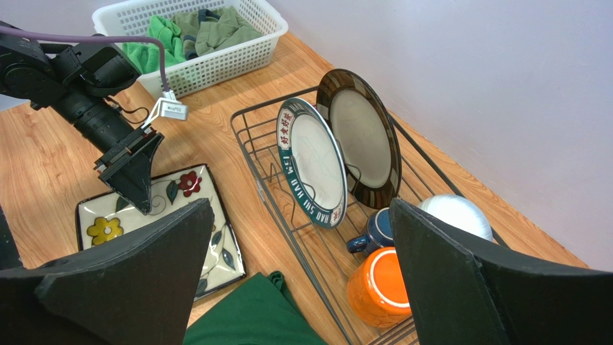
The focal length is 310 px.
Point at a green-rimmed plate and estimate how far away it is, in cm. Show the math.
Position in the image: (313, 168)
Opposite edges: (299, 98), (325, 228)
Size in pixels = √((325 − 299)² + (228 − 98)²) = 133 px
Actual size ≈ 19.5 cm
Depth = focal length × actual size / size in pixels = 310 × 19.5 / 133 = 45.5 cm
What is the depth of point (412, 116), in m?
0.655
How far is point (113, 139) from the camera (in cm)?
43.2
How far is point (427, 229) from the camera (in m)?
0.106
